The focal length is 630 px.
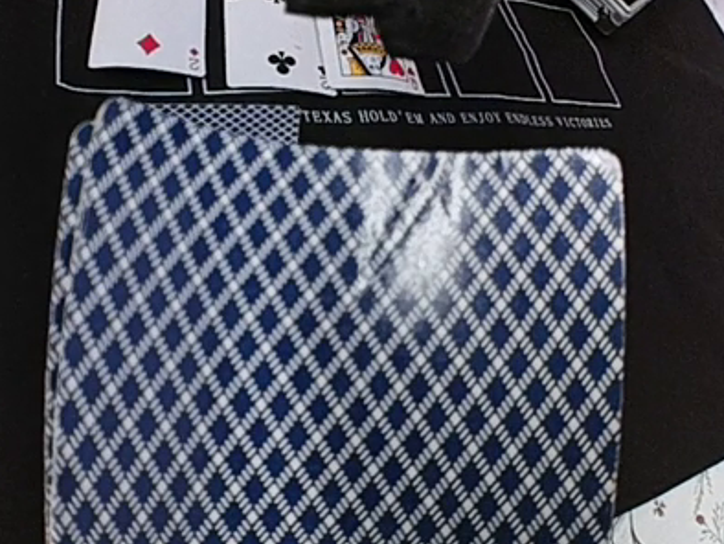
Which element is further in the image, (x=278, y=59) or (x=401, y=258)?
(x=278, y=59)

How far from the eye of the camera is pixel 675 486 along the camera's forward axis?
31.7cm

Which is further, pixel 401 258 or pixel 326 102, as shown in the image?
pixel 326 102

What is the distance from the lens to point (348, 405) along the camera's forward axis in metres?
0.06

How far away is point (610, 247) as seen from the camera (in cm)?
6.5

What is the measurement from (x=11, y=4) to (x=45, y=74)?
1.85 inches

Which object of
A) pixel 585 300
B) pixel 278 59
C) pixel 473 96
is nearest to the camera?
pixel 585 300

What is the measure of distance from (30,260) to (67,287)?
20.2 cm

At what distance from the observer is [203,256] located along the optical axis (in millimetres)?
60

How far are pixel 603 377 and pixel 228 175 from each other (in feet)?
0.15

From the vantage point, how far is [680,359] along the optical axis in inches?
13.88

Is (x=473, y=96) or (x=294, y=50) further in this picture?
(x=473, y=96)

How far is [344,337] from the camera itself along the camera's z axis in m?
0.06

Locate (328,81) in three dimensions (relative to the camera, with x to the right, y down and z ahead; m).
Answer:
(-0.018, -0.104, 0.331)

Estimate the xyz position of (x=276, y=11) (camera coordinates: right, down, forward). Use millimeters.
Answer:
(-48, -148, 334)

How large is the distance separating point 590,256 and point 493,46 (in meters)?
0.37

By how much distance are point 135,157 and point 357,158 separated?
0.02 metres

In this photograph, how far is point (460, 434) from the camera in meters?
0.06

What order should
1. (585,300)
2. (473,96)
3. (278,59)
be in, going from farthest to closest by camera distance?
(473,96), (278,59), (585,300)

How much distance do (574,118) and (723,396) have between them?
0.689 ft

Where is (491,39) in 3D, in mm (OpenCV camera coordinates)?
(89, -156, 398)

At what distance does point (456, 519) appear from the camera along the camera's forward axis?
0.06 m

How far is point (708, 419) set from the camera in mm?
344
